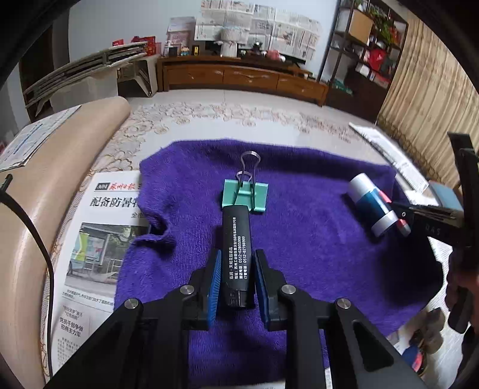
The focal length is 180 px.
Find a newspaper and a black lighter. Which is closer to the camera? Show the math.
Newspaper: at (108, 219), depth ≈ 15.4 cm
Black lighter: at (236, 276), depth ≈ 11.0 cm
Compare the depths: 11.0 < 15.4
Closer to the camera: black lighter
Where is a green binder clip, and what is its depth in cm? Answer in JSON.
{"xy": [250, 193], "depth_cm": 17.0}
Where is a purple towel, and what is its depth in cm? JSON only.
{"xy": [310, 234], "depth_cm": 16.7}
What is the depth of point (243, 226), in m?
0.131
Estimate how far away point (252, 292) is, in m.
0.106
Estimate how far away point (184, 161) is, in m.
0.175
